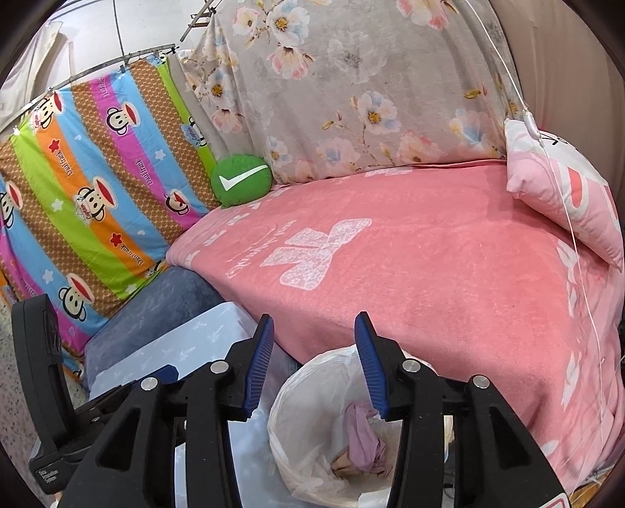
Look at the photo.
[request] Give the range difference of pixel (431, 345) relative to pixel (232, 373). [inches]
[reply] Something like 8.5 inches.
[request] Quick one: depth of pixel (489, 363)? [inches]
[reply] Roughly 9.2 inches from the viewpoint.
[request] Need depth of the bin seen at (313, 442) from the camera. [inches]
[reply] Depth: 13.9 inches.
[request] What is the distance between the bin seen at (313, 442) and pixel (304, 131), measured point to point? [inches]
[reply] Approximately 42.8 inches.
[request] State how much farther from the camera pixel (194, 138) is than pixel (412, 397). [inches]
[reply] 41.4 inches farther.
